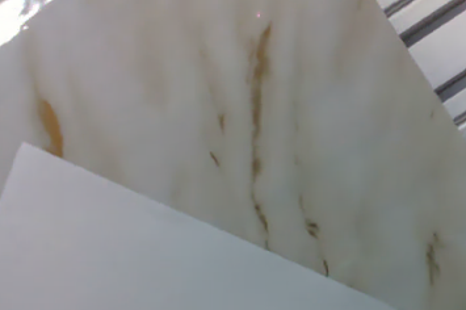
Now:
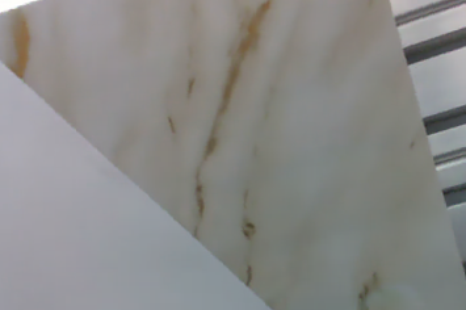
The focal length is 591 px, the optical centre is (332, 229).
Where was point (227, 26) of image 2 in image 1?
[238, 60]
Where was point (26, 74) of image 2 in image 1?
[65, 152]
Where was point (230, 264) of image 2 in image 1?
[306, 263]
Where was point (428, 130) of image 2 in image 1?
[442, 98]
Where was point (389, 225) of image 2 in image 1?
[433, 187]
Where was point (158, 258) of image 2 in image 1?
[240, 277]
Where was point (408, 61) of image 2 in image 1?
[407, 44]
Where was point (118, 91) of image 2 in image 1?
[157, 144]
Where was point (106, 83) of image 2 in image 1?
[144, 140]
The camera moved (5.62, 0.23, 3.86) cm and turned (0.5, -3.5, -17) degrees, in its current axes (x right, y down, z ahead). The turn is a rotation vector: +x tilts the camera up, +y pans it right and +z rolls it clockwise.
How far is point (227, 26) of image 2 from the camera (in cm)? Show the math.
Same point in image 1: (238, 60)
Lens distortion: small
Without the rotation = (238, 60) rotated by (-0.5, 3.5, 17) degrees = (327, 52)
Parallax in x = 327 - 227 = 100 px
Pixels from centre = 327 - 332 = -5 px
Depth = (focal length · move right - pixels from centre · move ahead) / parallax = (591 · 5.62 - (-5) · 3.86) / 100 = (3321.42 - (-19.3)) / 100 = 3340.72 / 100 = 33.4 cm
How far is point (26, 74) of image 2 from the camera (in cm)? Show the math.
Same point in image 1: (65, 152)
Lens distortion: small
Without the rotation = (65, 152) rotated by (-0.5, 3.5, 17) degrees = (139, 91)
Parallax in x = 139 - 26 = 113 px
Pixels from centre = 139 - 332 = -193 px
Depth = (focal length · move right - pixels from centre · move ahead) / parallax = (591 · 5.62 - (-193) · 3.86) / 113 = (3321.42 - (-744.98)) / 113 = 4066.4 / 113 = 36.0 cm
